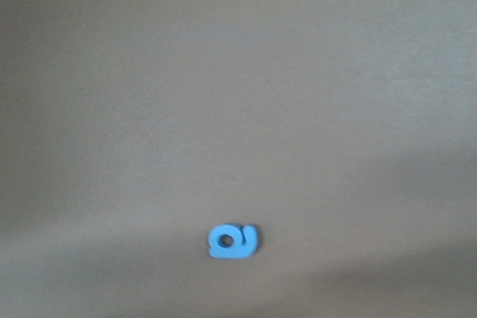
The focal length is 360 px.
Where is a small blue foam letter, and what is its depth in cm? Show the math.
Pixel: (243, 248)
Endpoints: (208, 241), (257, 241)
Size in the image = 257 - 208 = 49 px
Real size ~ 3.5 cm
Depth = focal length * real size / size in the image = 360 * 3.5 / 49 = 25.7 cm
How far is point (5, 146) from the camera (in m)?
0.260
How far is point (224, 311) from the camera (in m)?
0.266
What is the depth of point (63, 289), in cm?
27.3
